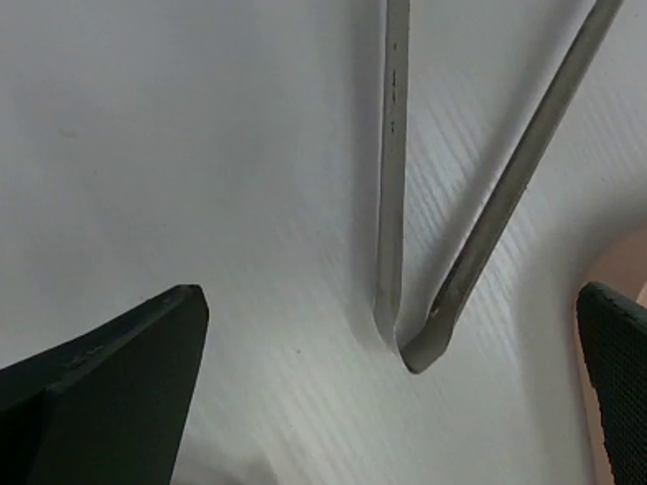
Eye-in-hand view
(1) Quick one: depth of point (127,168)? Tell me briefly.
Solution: The camera is 0.218 m from point (127,168).
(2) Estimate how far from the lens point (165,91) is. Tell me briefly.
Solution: It's roughly 0.217 m from the lens.
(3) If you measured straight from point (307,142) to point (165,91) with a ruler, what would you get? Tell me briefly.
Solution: roughly 0.050 m
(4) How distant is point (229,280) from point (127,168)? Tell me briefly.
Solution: Close to 0.051 m.
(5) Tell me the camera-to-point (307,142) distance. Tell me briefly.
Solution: Roughly 0.227 m.
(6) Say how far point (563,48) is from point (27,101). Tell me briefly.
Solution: roughly 0.192 m
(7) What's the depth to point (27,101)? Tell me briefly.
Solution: The camera is 0.211 m from point (27,101).
